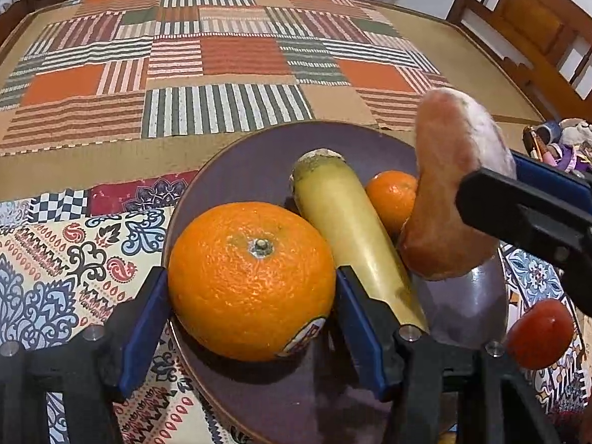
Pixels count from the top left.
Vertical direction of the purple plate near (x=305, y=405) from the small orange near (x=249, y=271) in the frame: down
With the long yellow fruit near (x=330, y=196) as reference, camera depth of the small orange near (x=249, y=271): closer.
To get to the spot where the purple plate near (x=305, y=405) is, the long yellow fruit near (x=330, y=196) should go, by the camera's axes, 0.014 metres left, 0.090 metres down and 0.035 metres back.
